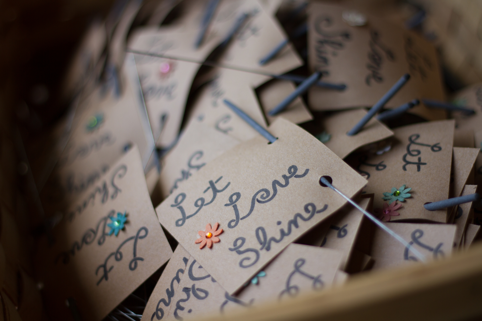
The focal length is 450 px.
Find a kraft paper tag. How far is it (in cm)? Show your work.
Location: (256, 201)
Endpoints: (180, 243), (335, 155)
Size in the image = sqrt((335 - 180)^2 + (243 - 155)^2) = 178 px
Real size ≈ 8.3 cm
Distance = focal length * real size / size in the image = 450 * 8.3 / 178 = 21.0 cm
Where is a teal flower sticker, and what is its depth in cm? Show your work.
Location: (397, 194)
Endpoints: (382, 198), (411, 188)
Size in the image = sqrt((411 - 382)^2 + (198 - 188)^2) = 31 px
Real size ≈ 1.5 cm
Distance = focal length * real size / size in the image = 450 * 1.5 / 31 = 21.8 cm
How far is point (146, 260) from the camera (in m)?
0.218
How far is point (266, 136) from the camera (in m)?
0.227
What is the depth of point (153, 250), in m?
0.219
